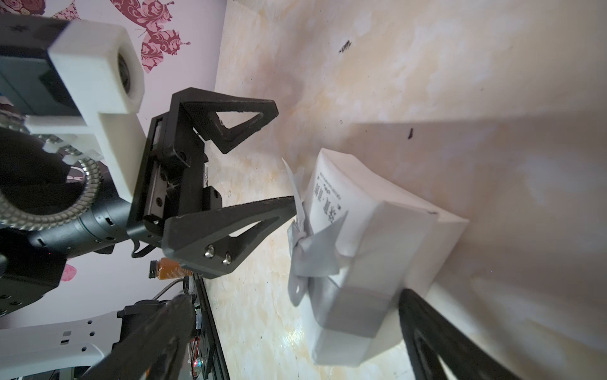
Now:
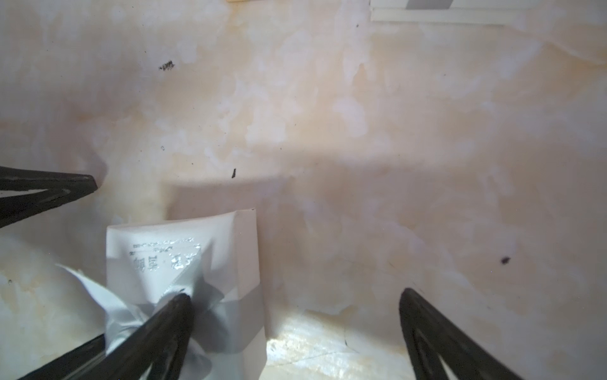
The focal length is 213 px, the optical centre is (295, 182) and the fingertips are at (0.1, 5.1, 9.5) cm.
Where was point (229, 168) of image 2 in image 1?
[405, 129]
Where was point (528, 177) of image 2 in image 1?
out of view
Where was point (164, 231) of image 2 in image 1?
[334, 173]
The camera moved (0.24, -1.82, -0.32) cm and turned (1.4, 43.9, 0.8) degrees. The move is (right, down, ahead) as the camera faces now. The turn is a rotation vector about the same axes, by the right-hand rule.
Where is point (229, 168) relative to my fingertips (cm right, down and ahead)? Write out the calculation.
Match in image 1: (405, 129)
Lens distortion: small
Without the rotation = (405, 129) rotated by (-1.4, -43.9, -0.8) degrees = (231, 138)
Shift in y = 138 - 168 = -30 px
Pixels from centre = 138 - 182 = -44 px
Depth = (focal length * move down - pixels from centre * move ahead) / shift = (213 * (-1.82) - (-44) * (-0.32)) / (-30) = (-387.66 - 14.08) / (-30) = -401.74 / (-30) = 13.4 cm
Right of the camera = (x - centre x) * depth / focal length = (229 - 295) * 13.4 / 213 = -4.2 cm
Down from the camera = (y - centre y) * depth / focal length = (168 - 182) * 13.4 / 213 = -0.9 cm
From the fingertips = (right, down, depth) - fingertips = (-4.2, -0.9, 13.4) - (0.1, 5.1, 9.5) = (-4.3, -6.0, 3.9) cm
Would closing now pinch that exact spot? no
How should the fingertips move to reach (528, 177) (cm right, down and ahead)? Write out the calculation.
Match in image 1: out of view, so can't triangulate
Depth ~ 10.8 cm
Right of the camera = (x - centre x) * depth / focal length = (528 - 295) * 10.8 / 213 = 11.8 cm
Down from the camera = (y - centre y) * depth / focal length = (177 - 182) * 10.8 / 213 = -0.3 cm
From the fingertips = (right, down, depth) - fingertips = (11.8, -0.3, 10.8) - (0.1, 5.1, 9.5) = (11.7, -5.4, 1.3) cm
Would closing now pinch that exact spot? no
